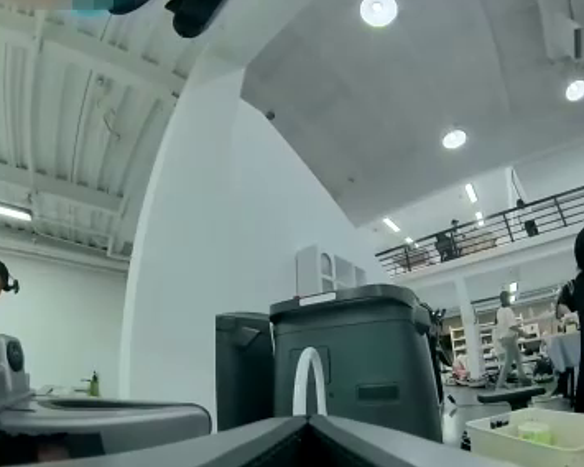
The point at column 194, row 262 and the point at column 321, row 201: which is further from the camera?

The point at column 321, row 201.

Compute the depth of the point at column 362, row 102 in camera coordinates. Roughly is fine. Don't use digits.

Four hundred forty-nine centimetres.

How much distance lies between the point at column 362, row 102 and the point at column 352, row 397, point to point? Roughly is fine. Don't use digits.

Five hundred three centimetres.

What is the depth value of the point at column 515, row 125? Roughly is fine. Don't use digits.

Three hundred ninety-two centimetres.

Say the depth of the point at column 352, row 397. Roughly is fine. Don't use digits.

Fifty-eight centimetres.

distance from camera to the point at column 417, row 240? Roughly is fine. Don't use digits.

Five hundred forty-eight centimetres.

